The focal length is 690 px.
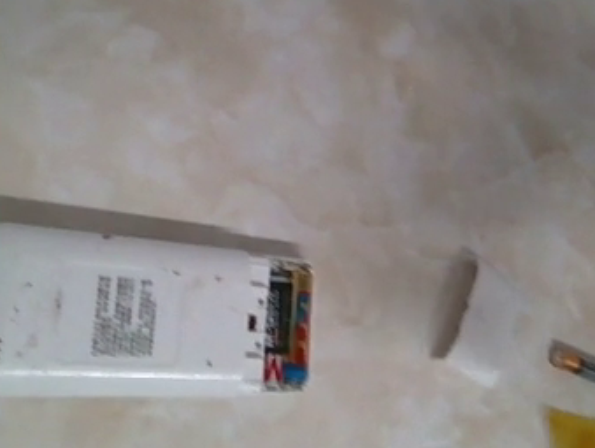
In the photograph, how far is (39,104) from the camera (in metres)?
0.239

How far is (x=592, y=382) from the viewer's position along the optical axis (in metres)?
0.381

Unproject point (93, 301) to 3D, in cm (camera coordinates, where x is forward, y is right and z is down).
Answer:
(22.5, -6.6, 2.5)

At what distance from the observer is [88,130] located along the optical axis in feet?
0.811

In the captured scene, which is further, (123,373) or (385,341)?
(385,341)

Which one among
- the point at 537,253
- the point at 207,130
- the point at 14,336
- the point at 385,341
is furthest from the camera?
the point at 537,253

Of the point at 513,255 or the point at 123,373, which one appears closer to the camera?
the point at 123,373

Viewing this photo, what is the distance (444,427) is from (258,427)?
0.319 feet

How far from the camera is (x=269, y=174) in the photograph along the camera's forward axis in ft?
0.938

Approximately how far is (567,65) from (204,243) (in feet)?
0.839

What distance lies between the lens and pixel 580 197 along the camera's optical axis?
15.49 inches

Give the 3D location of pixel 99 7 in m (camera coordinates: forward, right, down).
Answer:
(0.253, -0.075, -0.081)

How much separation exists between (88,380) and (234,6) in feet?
0.521

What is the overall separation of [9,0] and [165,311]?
0.400 ft

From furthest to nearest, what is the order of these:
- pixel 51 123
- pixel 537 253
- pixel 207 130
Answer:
pixel 537 253 → pixel 207 130 → pixel 51 123

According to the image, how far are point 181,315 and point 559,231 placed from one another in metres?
0.231

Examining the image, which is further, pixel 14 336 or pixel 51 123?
pixel 51 123

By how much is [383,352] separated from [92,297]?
0.451 ft

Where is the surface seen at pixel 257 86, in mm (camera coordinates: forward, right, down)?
(286, -17, -57)

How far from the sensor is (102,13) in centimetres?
25.3

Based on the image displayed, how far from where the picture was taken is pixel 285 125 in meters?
0.292

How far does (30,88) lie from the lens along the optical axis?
23.7 cm

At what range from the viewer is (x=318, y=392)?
289 mm
